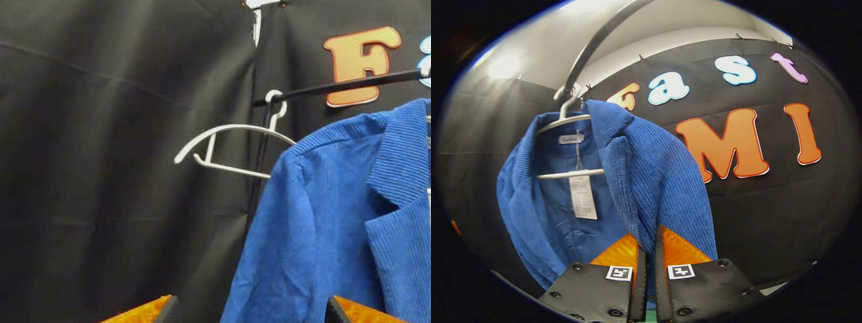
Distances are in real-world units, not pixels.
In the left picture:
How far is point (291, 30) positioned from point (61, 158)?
1.047 meters

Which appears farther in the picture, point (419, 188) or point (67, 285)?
point (67, 285)

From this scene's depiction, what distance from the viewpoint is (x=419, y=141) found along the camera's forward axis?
28.7 cm

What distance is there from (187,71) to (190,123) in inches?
7.60

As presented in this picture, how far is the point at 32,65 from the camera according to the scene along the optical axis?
52.4 centimetres

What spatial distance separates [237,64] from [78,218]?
34.56 inches

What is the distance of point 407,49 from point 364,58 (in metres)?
0.159

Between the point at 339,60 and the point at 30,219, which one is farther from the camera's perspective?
the point at 339,60

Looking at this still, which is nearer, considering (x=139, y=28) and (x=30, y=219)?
(x=30, y=219)

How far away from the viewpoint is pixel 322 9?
1.053m

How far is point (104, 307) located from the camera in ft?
2.128

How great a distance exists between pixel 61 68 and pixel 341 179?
606 millimetres

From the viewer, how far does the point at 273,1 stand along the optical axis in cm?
126.3

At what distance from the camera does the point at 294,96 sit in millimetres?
574

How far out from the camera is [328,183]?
0.330m

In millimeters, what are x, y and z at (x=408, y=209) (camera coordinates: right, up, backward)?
(198, -60, -268)

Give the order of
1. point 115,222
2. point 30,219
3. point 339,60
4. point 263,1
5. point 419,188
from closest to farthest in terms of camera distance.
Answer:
1. point 419,188
2. point 30,219
3. point 115,222
4. point 339,60
5. point 263,1

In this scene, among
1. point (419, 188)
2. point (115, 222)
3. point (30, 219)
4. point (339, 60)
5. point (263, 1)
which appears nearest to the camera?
point (419, 188)

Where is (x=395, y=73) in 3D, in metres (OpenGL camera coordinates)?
(0.258, 0.145, -0.372)

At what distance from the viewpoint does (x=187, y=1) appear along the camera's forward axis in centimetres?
91.8

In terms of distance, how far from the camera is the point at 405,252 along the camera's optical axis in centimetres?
25.6

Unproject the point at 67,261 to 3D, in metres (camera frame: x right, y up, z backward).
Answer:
(-0.333, -0.248, -0.587)

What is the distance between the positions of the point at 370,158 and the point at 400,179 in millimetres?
52
